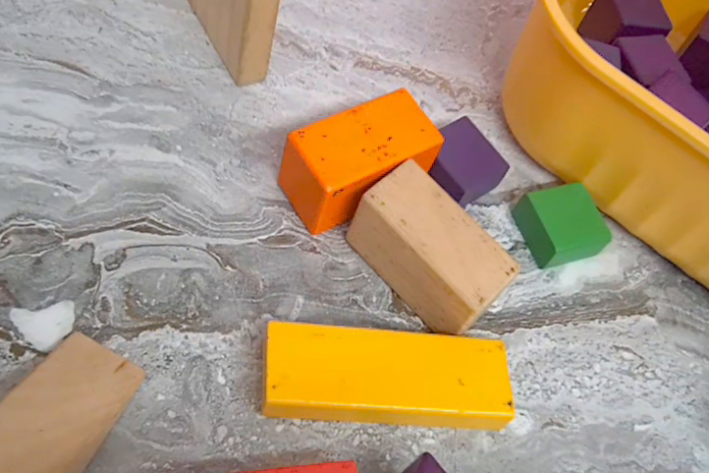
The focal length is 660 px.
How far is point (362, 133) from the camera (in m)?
0.260
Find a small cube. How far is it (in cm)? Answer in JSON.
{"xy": [556, 214], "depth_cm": 28.3}
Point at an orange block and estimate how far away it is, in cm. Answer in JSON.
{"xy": [340, 152], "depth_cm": 25.4}
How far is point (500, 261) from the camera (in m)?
0.247
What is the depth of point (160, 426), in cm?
22.5
